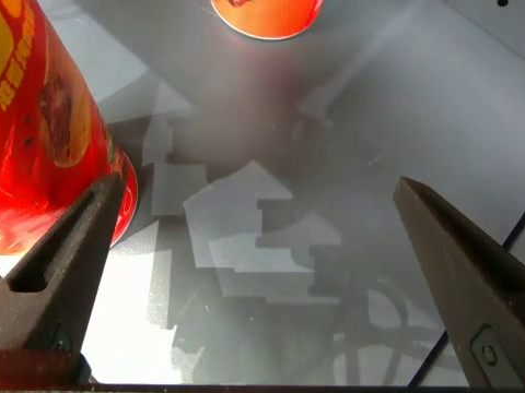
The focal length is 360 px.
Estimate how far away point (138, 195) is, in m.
0.176
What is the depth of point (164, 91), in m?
0.187
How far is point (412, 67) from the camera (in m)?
0.198
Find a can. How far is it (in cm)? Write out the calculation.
Location: (267, 20)
Opposite edges: (223, 20), (314, 20)
Apparent size = 314 - 223 = 91 px
Actual size: about 5.2 cm
Distance = focal length * actual size / apparent size = 360 * 5.2 / 91 = 20.6 cm
